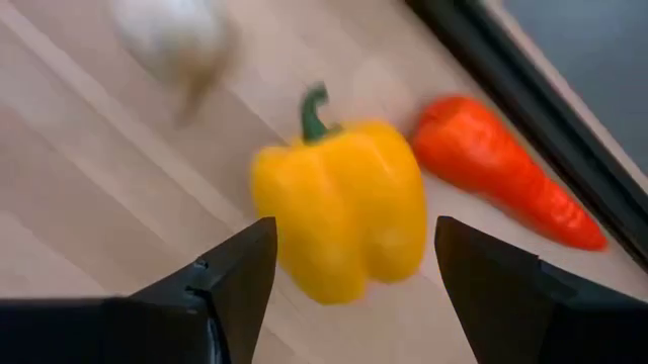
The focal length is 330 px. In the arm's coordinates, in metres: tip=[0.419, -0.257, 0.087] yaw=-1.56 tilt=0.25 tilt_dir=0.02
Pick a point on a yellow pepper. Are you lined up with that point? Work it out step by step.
Yellow pepper: at (345, 207)
Spot straight below the gripper: (350, 227)
Gap right in the image: about -0.002 m
Gap up in the image: about 0.008 m
Image right, in the arm's axes = (cos(yaw), sin(yaw)) = (cos(-1.56), sin(-1.56)) = (0.011, -1.000)
Image up, in the arm's axes = (-sin(yaw), cos(yaw)) = (1.000, 0.011)
Move = gap right * image right + gap up * image up = -0.002 * (0.011, -1.000) + 0.008 * (1.000, 0.011) = (0.008, 0.002) m
New position = tip + move = (0.419, -0.257) + (0.008, 0.002) = (0.427, -0.255) m
Distance to move = sqrt(0.008^2 + 0.002^2) = 0.008 m
Lined up (within 0.02 m)? 0.008 < 0.02, so yes
